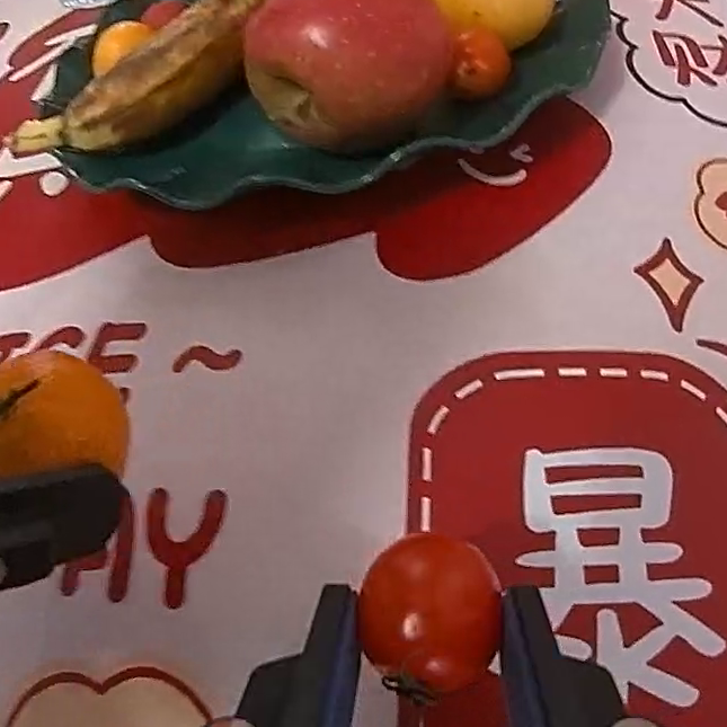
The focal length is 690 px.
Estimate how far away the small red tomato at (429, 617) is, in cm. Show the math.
Physical size ≈ 2.9 cm
Endpoints: (429, 532), (429, 699)
Size in pixels = 699 - 532 = 167 px
Distance = focal length · physical size / size in pixels = 690 · 2.9 / 167 = 12.0 cm
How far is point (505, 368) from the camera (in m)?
0.18
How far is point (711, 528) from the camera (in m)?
0.16
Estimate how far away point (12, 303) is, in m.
0.21
